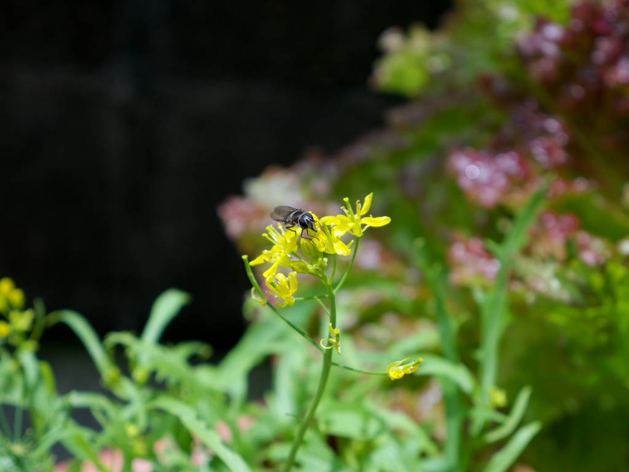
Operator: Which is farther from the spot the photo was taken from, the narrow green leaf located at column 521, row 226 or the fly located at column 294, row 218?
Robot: the narrow green leaf
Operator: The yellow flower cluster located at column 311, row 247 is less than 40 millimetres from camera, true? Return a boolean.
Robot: false
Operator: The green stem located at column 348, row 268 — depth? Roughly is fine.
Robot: 81 millimetres
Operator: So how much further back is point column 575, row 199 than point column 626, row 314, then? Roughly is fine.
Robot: 38 millimetres
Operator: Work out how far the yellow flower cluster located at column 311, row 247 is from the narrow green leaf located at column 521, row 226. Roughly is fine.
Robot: 73 millimetres
